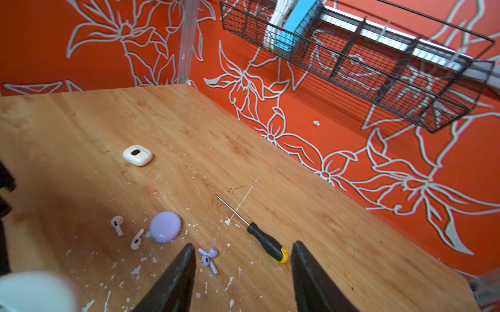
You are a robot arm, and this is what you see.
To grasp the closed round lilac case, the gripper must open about 4.8cm.
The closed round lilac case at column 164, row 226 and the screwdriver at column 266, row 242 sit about 18.4cm from each other.
